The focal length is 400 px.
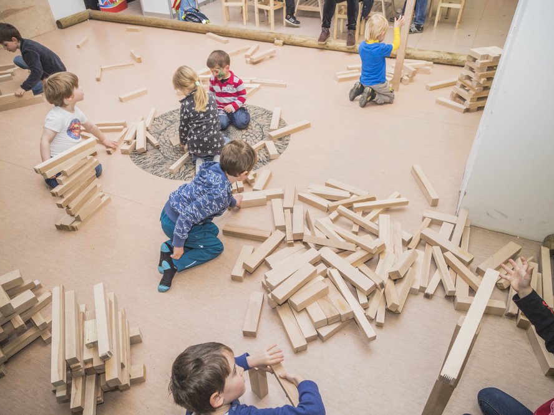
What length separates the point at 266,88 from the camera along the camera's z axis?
658 centimetres

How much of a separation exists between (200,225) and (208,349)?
1.64 m

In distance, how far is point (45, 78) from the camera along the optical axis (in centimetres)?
647

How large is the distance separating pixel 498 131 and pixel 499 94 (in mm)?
330

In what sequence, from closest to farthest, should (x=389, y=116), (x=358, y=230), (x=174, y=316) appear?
(x=174, y=316) → (x=358, y=230) → (x=389, y=116)

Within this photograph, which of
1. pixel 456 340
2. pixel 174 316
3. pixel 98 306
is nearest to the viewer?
pixel 456 340

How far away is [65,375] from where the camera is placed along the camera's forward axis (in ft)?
7.97

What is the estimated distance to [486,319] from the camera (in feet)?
10.2

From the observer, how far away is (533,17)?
9.38ft

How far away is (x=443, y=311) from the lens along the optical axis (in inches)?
125

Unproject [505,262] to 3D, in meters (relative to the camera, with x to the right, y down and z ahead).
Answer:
(2.00, 0.48, 3.51)

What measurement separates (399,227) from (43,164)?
10.7 ft

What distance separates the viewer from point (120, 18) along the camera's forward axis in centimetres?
965

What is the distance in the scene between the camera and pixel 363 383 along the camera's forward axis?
2.75 meters

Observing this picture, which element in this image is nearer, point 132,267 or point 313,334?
point 313,334

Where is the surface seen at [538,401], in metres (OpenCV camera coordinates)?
(1.71, 1.27, 2.62)

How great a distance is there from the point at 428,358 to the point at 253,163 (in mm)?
2004

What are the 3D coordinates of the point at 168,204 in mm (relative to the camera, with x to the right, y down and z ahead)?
(-942, -24, 3505)

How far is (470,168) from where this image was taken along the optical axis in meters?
3.75

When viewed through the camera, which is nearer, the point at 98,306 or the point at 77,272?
the point at 98,306

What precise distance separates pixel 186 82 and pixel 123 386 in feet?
10.0

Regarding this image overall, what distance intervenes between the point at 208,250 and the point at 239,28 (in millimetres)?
6436
